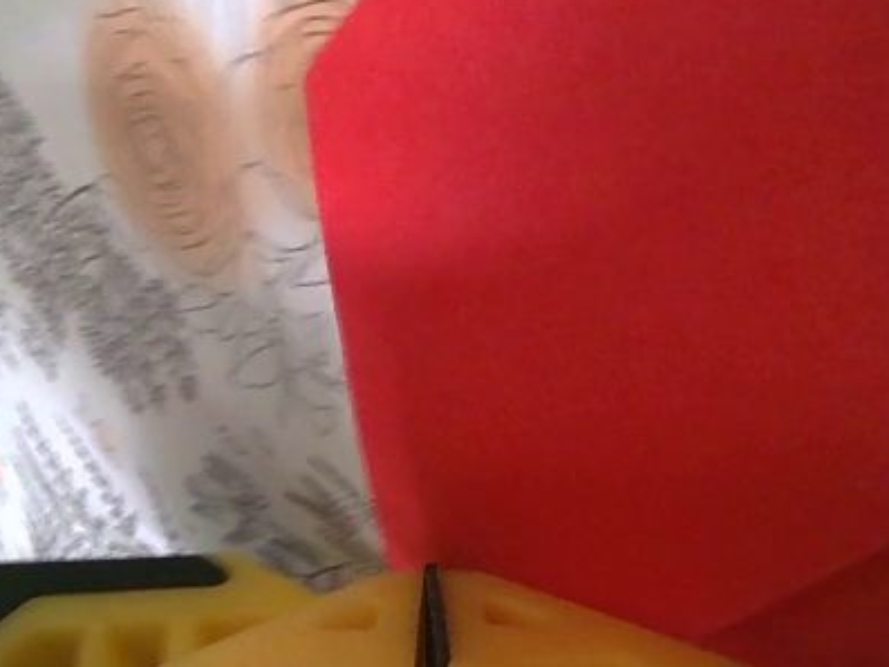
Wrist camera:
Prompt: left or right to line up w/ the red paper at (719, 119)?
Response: right

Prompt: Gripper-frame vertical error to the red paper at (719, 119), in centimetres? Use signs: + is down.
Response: -5.6

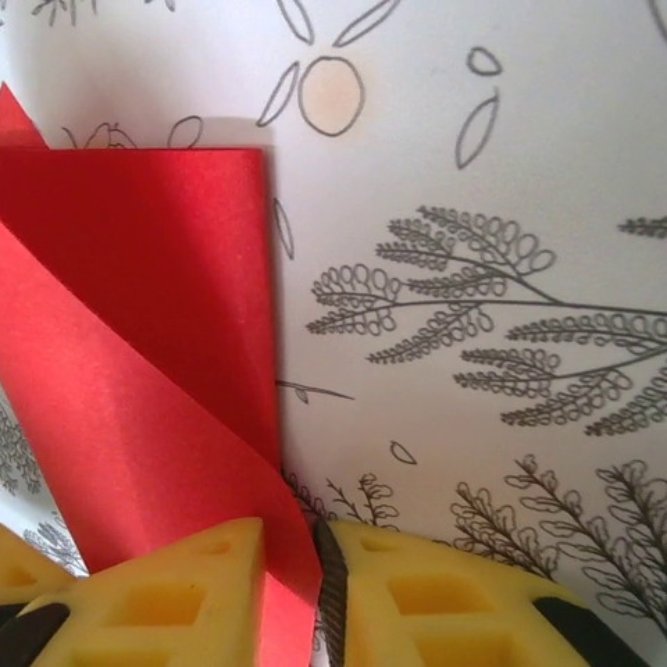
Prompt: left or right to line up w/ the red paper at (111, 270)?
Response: left

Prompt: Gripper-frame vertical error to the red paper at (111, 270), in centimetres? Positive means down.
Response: -4.5

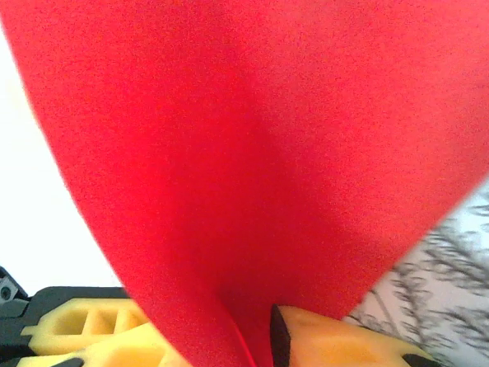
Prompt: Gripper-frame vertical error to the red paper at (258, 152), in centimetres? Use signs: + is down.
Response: -4.9

